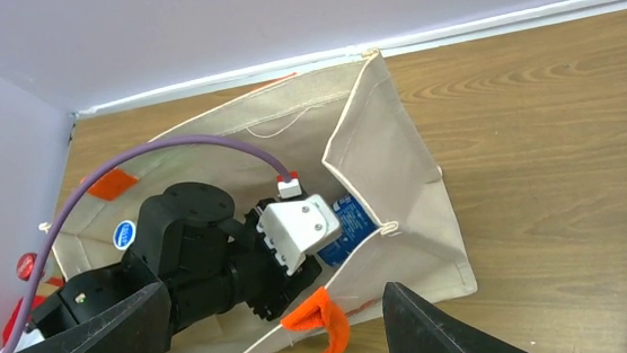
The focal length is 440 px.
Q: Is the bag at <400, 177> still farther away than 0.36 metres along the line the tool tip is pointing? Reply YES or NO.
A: NO
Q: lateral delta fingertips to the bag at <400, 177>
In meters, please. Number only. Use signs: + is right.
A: 0.095
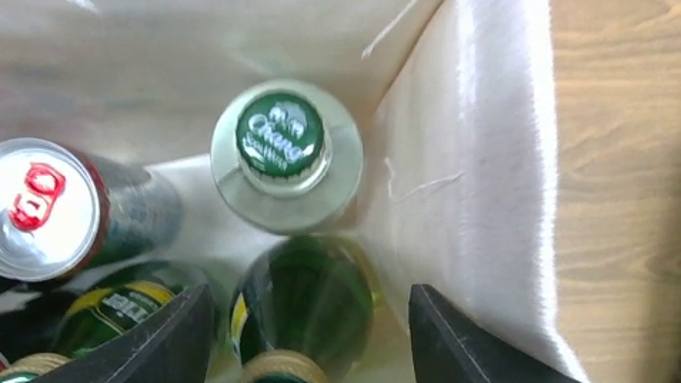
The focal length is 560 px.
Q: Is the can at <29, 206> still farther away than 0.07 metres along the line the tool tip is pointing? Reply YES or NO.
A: NO
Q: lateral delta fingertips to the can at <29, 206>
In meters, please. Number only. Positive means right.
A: -0.103
